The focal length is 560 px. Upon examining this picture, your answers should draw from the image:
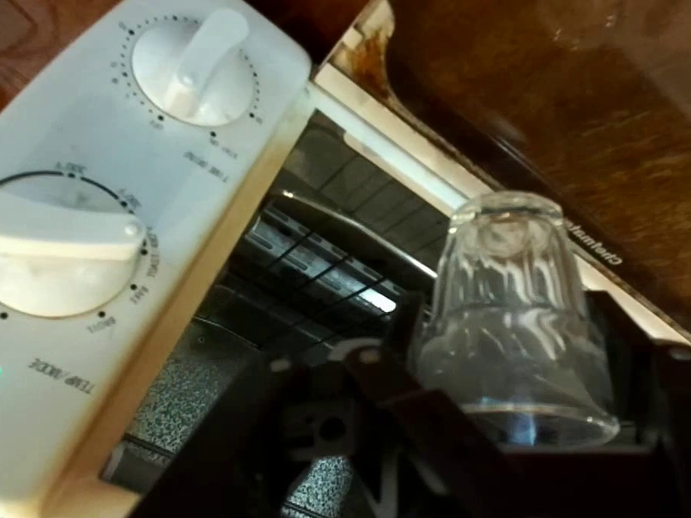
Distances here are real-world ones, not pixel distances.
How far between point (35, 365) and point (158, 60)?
10.0cm

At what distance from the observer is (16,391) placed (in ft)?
0.474

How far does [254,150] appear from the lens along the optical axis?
7.73 inches

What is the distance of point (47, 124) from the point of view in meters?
0.168

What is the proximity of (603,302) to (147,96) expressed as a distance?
15.3cm

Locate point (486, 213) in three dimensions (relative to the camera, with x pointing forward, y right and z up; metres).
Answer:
(0.171, 0.044, 0.014)

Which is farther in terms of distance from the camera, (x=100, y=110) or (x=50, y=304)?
(x=100, y=110)

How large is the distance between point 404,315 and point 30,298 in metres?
0.095

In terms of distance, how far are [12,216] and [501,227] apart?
12.8cm

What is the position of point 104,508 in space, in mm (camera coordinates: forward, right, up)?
(153, -63, -66)

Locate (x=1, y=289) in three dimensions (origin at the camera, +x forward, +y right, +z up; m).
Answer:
(0.148, -0.086, -0.008)

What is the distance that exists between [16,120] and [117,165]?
0.028 m

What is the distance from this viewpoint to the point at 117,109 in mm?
178

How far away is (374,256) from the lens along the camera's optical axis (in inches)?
12.53

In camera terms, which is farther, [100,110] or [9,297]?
[100,110]

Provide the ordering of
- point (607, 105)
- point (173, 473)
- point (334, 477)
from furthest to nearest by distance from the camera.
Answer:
1. point (334, 477)
2. point (607, 105)
3. point (173, 473)

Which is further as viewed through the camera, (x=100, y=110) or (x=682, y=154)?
(x=682, y=154)

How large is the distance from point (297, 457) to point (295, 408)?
0.043ft

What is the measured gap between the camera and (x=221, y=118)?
0.192 meters

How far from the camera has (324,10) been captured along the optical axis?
0.231 meters

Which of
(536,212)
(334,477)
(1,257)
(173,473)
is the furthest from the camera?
(334,477)

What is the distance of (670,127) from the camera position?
0.208 m

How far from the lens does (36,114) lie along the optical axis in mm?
168
